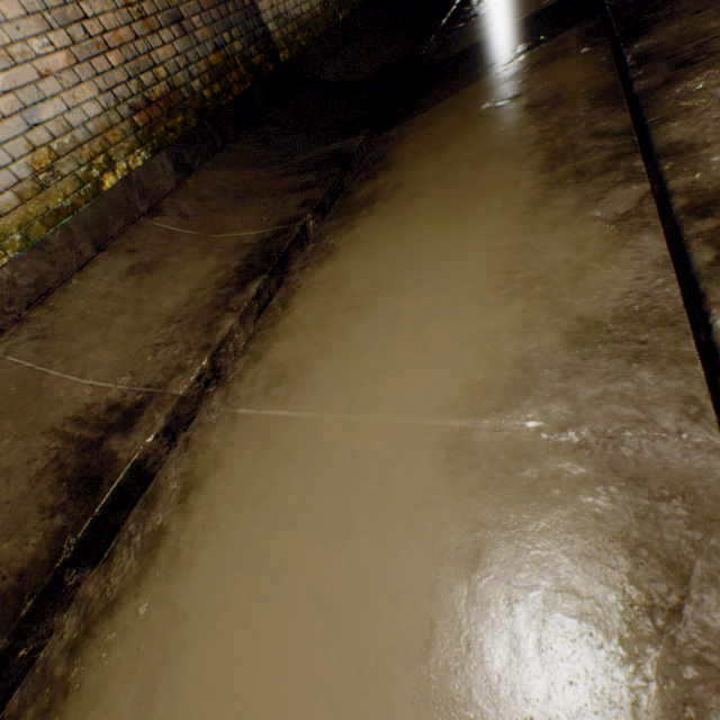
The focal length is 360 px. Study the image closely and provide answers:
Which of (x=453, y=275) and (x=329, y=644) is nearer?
(x=329, y=644)

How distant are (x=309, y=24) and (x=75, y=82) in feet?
12.0

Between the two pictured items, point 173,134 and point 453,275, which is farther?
point 173,134

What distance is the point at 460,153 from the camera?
217 cm

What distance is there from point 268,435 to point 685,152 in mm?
1641

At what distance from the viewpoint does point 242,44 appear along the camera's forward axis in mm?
3754

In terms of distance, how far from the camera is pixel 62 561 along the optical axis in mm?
1134

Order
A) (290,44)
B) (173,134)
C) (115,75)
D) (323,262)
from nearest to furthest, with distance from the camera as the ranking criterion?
(323,262)
(115,75)
(173,134)
(290,44)

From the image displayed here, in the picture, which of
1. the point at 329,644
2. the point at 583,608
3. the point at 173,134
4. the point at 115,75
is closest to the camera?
the point at 583,608

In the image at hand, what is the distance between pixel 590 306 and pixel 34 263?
9.46ft

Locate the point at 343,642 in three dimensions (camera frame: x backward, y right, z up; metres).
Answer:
(-0.77, -0.03, -0.60)

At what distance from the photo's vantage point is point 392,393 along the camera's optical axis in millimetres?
1166

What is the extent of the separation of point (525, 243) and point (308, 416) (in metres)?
1.04

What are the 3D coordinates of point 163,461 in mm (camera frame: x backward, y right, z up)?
(-1419, -774, -401)

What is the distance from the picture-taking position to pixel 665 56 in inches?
62.6

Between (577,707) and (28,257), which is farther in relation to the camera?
(28,257)

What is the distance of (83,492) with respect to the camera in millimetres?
1302

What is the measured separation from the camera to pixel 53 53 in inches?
92.9

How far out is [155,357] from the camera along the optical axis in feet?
5.79

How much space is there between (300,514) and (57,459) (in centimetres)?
118

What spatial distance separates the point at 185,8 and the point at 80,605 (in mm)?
4452

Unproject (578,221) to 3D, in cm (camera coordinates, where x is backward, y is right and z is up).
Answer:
(-133, 81, 51)

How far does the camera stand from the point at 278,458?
3.91 feet
